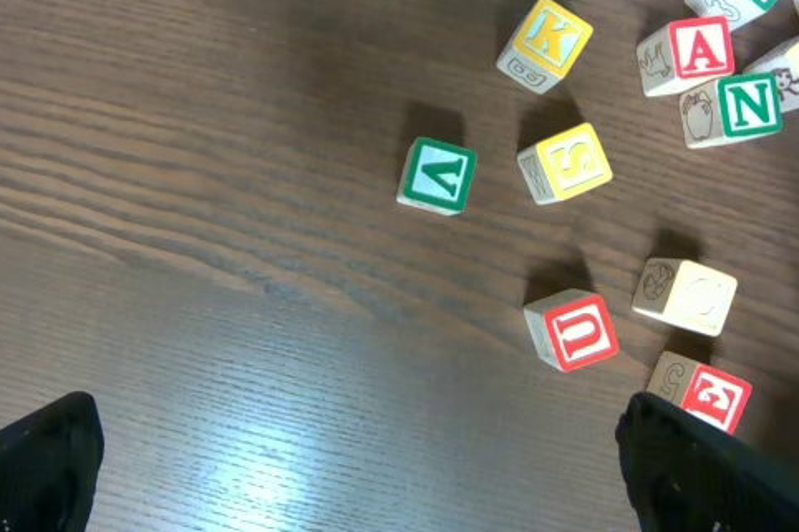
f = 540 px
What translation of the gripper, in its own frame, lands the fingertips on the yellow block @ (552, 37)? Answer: right 0.096 m / up 0.044 m / forward 0.206 m
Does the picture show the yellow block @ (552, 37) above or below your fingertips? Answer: above
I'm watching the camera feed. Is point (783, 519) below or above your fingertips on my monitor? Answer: below
